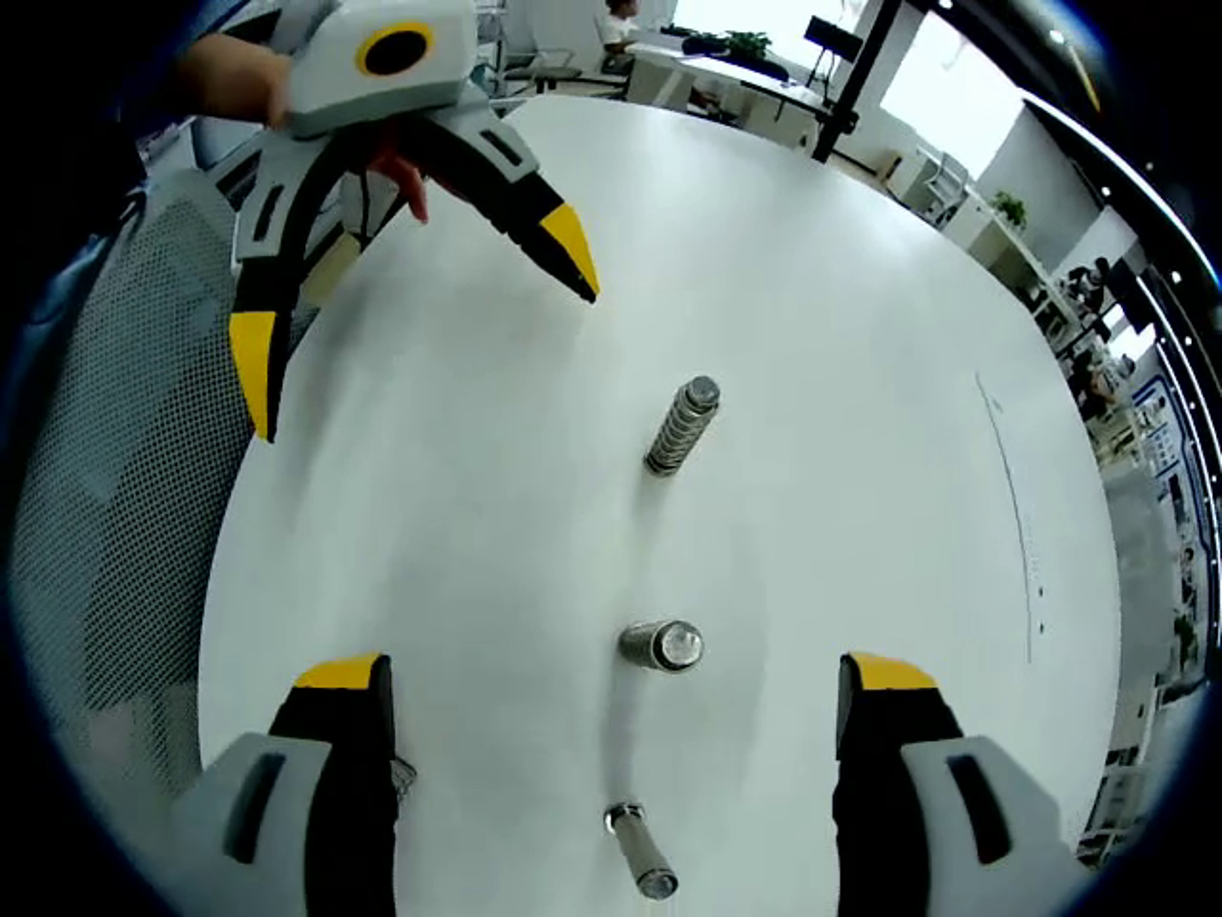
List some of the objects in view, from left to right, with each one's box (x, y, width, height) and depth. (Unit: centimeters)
1. white desk: [199, 96, 920, 821]; 16.9 cm
2. silver metal cylinder: [619, 621, 84, 51]; 10.0 cm
3. silver metal cylinder: [643, 376, 77, 100]; 13.3 cm

